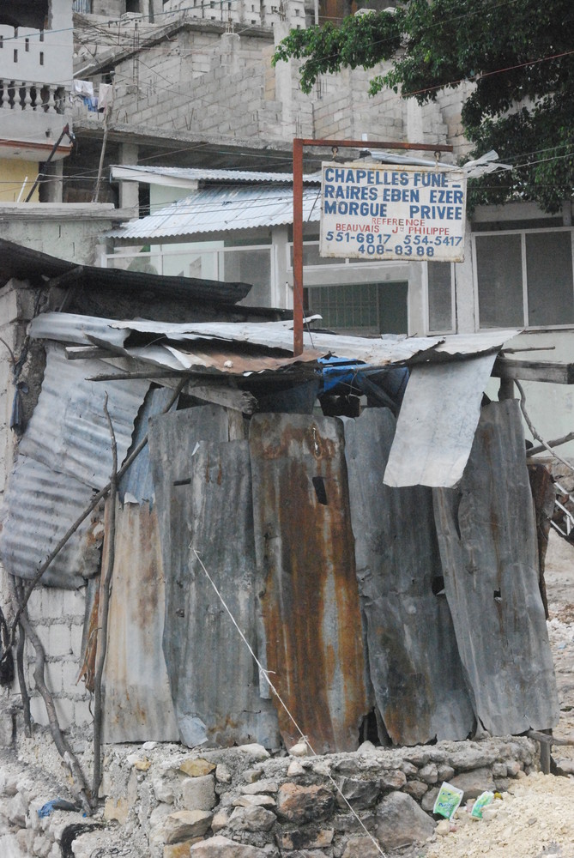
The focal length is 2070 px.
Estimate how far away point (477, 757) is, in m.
11.805
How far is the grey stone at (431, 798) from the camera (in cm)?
1160.9
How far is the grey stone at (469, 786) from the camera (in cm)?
1173.4
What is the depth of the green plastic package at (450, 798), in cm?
1157.0
